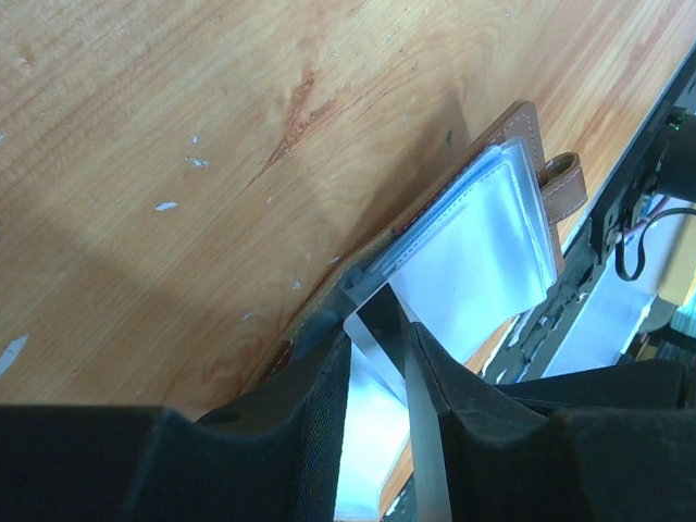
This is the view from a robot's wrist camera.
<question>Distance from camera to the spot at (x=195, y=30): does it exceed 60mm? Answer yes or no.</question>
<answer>Yes</answer>
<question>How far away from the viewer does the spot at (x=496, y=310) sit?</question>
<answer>183mm</answer>
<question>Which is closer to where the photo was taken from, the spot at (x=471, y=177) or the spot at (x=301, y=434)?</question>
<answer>The spot at (x=301, y=434)</answer>
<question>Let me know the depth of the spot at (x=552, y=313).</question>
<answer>330mm</answer>
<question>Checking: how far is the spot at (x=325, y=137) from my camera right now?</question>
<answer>118mm</answer>
